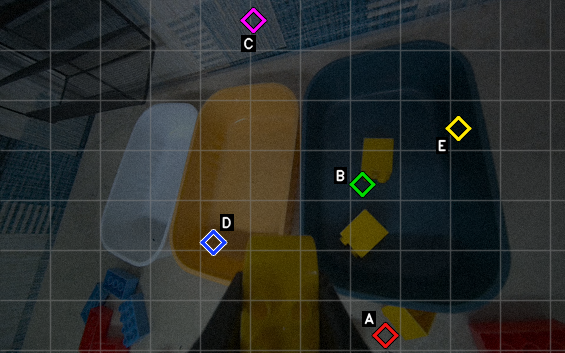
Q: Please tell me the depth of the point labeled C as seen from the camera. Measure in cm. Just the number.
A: 34.0
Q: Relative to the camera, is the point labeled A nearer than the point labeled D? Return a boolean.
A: True
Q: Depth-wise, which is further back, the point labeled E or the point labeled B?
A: point labeled B
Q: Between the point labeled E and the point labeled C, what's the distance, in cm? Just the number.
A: 33.4
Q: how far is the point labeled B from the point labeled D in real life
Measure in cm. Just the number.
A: 23.6
